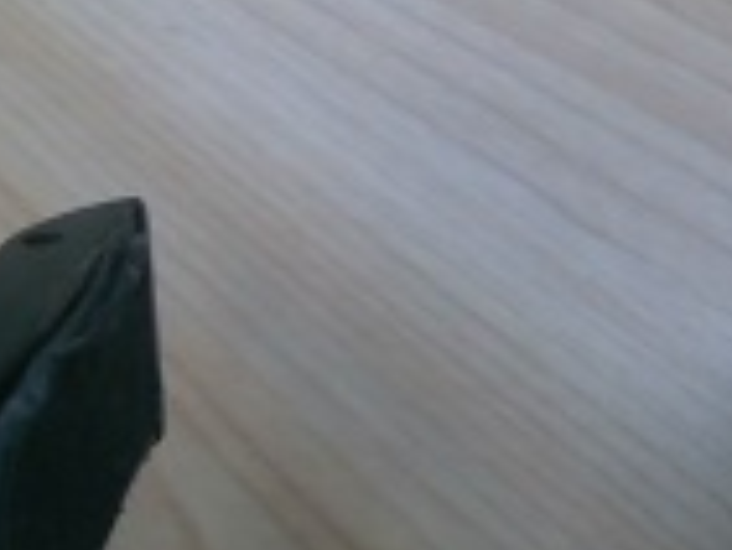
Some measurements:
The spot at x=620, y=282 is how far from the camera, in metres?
0.125 metres

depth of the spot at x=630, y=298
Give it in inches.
4.9 inches

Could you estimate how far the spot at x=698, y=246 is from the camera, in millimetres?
126 millimetres

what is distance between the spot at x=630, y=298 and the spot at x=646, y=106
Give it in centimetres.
2.5 centimetres

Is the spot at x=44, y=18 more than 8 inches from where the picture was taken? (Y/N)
N

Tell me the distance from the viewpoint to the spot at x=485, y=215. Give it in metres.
0.129 metres

